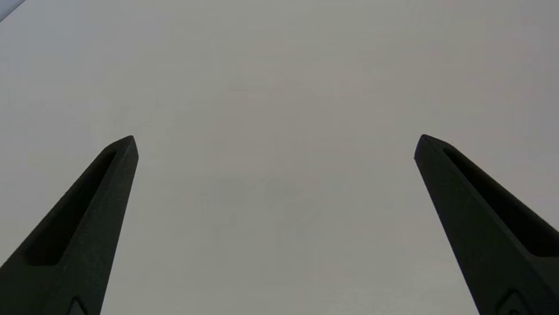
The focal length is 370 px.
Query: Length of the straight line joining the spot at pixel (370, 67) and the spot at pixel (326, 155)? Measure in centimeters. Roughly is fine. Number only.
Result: 15
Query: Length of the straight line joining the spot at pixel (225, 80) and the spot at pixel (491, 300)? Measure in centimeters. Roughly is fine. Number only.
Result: 32
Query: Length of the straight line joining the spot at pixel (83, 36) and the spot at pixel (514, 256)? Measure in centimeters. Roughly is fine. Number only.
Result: 47
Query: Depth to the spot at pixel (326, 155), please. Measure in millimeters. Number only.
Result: 290
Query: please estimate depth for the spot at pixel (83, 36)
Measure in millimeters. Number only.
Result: 423
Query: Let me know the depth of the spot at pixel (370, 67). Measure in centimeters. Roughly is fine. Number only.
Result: 40
